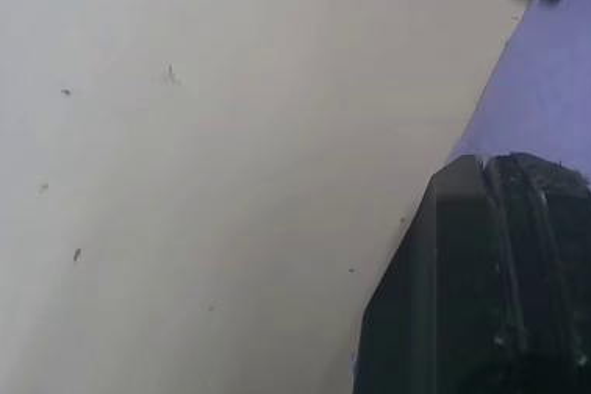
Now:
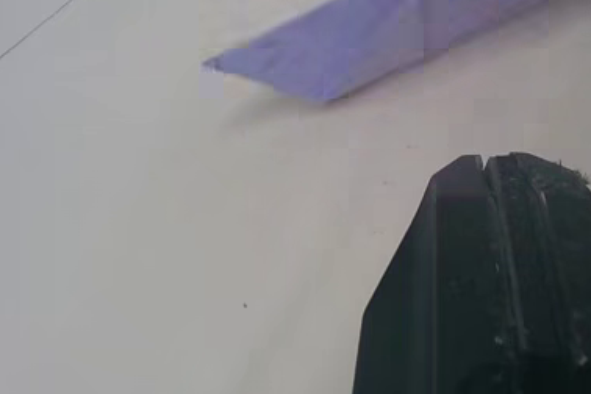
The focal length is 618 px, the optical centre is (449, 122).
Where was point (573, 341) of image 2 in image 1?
on the gripper
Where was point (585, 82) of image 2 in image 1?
out of view
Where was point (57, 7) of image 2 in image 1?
out of view
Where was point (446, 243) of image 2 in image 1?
on the gripper
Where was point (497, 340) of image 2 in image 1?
on the gripper
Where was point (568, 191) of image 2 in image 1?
on the gripper
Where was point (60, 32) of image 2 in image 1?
out of view
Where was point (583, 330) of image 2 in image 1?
on the gripper
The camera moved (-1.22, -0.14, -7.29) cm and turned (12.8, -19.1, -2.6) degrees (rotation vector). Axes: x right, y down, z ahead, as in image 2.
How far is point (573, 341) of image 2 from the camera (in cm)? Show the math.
Same point in image 1: it moves with the camera, so can't triangulate
Depth ≈ 5.7 cm
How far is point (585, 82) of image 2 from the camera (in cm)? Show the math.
Same point in image 1: out of view, so can't triangulate
Depth ≈ 20.6 cm
